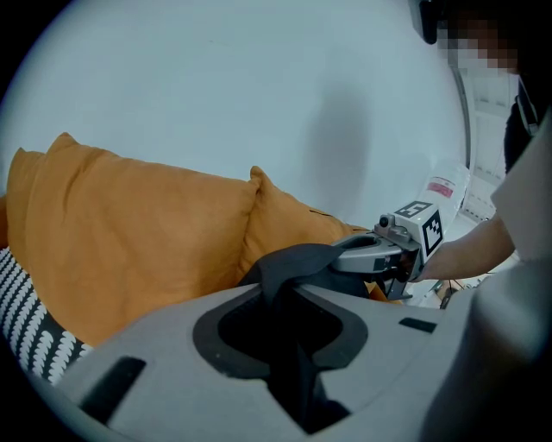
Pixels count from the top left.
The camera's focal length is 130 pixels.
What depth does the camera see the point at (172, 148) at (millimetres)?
Around 253 millimetres

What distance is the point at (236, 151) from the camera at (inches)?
Around 12.0 inches

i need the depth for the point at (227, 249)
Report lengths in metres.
Around 0.175 metres

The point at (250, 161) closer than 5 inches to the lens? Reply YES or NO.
NO

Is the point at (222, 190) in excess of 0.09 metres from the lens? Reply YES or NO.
YES

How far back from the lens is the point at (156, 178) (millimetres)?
Around 141 millimetres

